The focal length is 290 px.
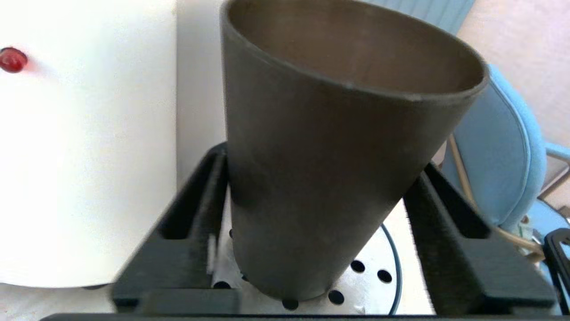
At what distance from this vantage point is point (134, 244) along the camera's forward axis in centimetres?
15.5

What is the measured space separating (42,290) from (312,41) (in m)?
0.215

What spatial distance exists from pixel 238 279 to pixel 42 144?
0.117 metres

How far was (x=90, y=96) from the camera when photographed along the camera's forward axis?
0.099 metres

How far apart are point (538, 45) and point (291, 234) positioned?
1.191 meters

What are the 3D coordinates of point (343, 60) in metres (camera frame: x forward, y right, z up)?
(0.147, 0.030, 0.051)

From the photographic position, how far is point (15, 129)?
10.1 cm

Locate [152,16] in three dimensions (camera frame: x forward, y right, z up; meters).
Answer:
(0.092, -0.042, 0.046)

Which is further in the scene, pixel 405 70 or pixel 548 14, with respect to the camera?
pixel 548 14

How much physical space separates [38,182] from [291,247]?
10.8cm

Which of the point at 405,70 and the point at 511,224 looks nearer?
the point at 405,70

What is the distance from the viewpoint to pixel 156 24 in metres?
0.094

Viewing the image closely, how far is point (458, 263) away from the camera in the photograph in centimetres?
9.2

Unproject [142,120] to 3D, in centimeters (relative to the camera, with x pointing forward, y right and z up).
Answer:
(11.2, -5.5, 1.6)

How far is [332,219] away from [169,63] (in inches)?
3.24

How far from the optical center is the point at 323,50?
5.64 inches

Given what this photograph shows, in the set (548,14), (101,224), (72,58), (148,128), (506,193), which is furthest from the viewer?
(548,14)

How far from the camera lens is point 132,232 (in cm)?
15.0

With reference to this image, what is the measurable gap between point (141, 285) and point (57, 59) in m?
0.073

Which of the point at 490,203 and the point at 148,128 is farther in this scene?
the point at 490,203

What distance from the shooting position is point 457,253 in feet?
0.303

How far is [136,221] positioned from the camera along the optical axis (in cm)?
14.6

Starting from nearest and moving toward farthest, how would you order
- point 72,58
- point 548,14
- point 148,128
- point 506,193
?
point 72,58
point 148,128
point 506,193
point 548,14
